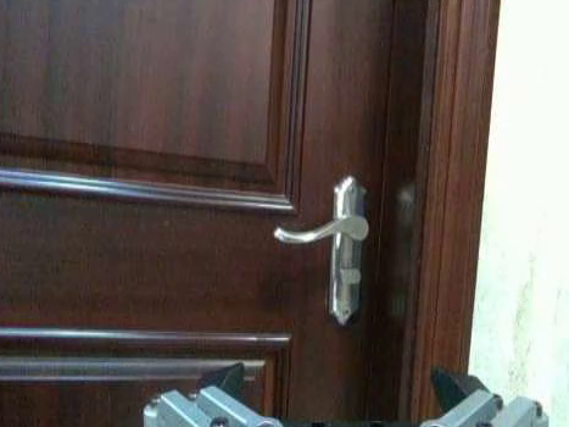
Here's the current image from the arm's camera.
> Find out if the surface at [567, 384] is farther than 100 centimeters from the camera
nope
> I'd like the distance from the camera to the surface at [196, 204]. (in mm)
501 millimeters
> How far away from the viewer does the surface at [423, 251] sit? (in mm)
442 millimeters
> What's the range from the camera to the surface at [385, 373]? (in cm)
48.8 centimeters
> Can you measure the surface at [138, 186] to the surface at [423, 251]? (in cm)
34.2 centimeters
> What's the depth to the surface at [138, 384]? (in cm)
49.4 centimeters
